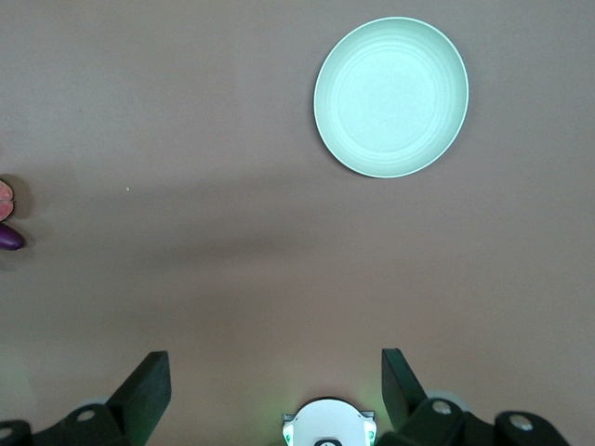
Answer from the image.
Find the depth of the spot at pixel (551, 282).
about 24.3 inches
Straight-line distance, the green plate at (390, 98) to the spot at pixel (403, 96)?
about 0.8 inches
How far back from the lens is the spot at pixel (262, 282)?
about 25.4 inches
